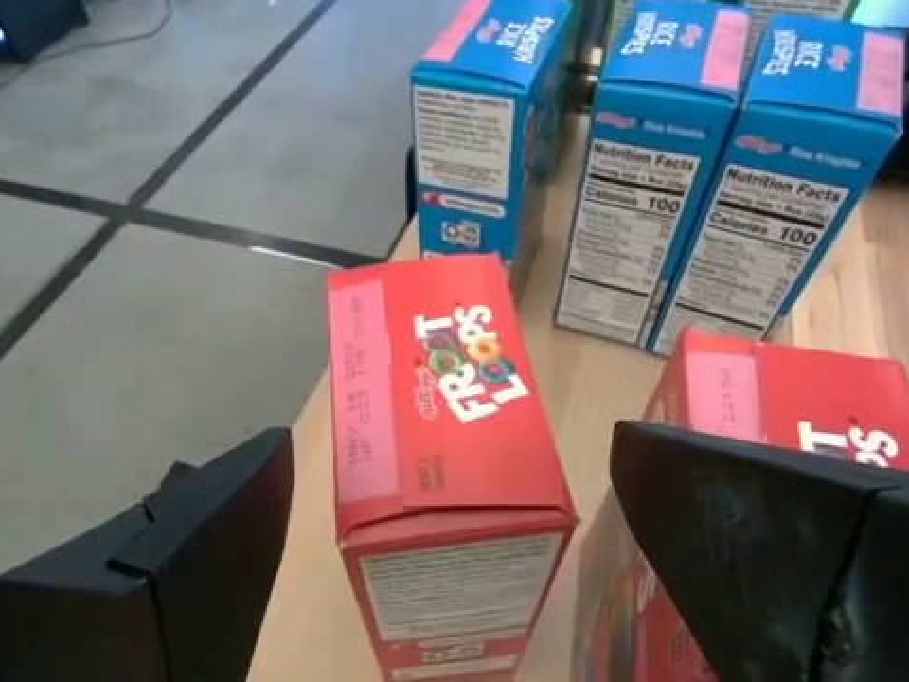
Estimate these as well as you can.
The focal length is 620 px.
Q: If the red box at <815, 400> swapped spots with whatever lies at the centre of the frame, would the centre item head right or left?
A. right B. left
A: A.
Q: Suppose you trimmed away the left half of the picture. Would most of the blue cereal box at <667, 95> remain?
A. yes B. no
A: A.
